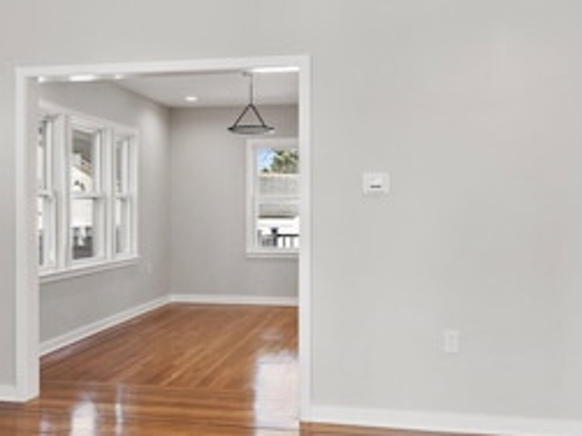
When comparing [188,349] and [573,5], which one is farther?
[188,349]

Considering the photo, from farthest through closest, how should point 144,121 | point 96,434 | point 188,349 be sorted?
point 144,121
point 188,349
point 96,434

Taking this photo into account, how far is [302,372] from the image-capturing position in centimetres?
415

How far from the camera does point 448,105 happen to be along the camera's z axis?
4.04m

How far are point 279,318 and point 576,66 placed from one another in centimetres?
467

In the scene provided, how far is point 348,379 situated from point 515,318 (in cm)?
101

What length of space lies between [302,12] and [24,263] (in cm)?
240

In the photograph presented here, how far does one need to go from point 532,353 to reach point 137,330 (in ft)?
13.8

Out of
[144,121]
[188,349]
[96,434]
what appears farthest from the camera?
[144,121]

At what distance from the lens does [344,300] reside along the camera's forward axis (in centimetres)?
414

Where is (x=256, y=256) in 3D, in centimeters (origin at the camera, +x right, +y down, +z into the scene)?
(-47, 49, 880)

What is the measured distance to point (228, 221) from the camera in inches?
351

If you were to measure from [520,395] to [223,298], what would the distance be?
5.36m

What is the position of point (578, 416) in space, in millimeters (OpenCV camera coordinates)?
(1582, 1099, 3942)

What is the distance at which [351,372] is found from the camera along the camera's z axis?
13.5 feet

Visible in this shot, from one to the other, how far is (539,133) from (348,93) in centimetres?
109

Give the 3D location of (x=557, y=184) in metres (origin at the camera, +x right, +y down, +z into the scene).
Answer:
(1.48, -0.19, 3.96)

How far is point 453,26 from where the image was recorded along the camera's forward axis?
4.03 m

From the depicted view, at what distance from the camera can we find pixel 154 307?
8.37 m

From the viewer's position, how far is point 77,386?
4831 mm

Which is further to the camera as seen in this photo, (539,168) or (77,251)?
(77,251)

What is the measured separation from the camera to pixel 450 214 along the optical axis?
4.04m

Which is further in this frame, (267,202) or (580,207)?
(267,202)
